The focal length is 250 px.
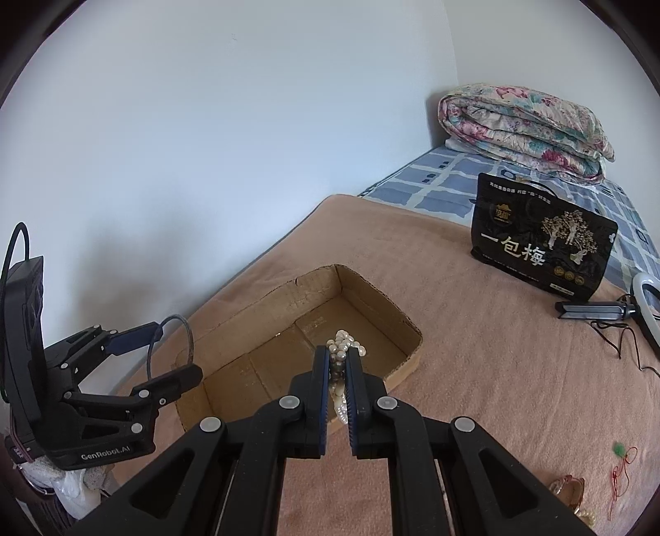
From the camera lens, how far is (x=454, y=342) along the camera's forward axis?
0.29 metres

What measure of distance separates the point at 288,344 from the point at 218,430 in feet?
0.89

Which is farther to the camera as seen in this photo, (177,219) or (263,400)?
(177,219)

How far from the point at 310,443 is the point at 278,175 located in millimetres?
495

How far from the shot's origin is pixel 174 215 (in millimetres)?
346

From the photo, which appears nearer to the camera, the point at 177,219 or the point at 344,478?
the point at 344,478

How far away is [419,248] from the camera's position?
16.79 inches

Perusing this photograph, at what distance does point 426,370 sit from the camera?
27.2 cm

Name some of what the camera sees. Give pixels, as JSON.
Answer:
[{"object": "red cord", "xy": [621, 473]}, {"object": "pearl necklace", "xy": [344, 343]}, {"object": "bangle", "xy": [190, 342]}]

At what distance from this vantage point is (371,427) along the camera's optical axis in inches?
2.80

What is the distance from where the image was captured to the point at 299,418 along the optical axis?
0.244ft

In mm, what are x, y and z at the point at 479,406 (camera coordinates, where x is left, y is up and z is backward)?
(-163, -133, -223)

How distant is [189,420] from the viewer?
0.22 meters

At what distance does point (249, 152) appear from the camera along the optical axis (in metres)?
0.40

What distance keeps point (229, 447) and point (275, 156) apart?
495 millimetres

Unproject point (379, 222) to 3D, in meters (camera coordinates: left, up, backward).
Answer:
(-0.095, 0.128, -0.496)

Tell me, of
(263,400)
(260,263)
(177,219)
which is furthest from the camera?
(260,263)

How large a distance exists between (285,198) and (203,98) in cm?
27.0
